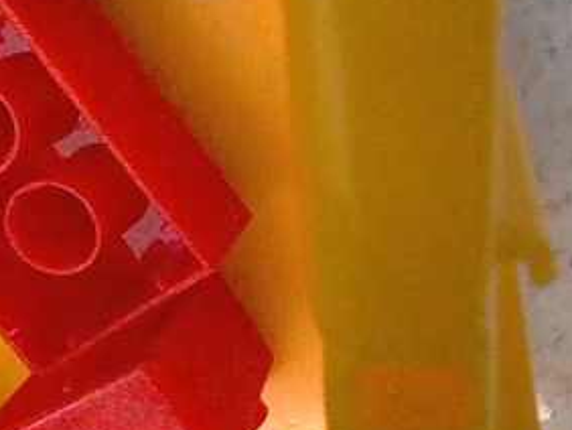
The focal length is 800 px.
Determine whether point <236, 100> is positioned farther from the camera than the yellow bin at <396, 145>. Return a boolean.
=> True
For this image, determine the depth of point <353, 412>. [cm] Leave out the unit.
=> 4.5
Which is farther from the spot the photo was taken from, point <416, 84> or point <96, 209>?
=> point <96, 209>
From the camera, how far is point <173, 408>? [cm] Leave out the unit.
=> 9.8
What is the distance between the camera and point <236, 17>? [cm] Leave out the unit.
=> 10.7
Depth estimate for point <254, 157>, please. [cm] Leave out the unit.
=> 11.4
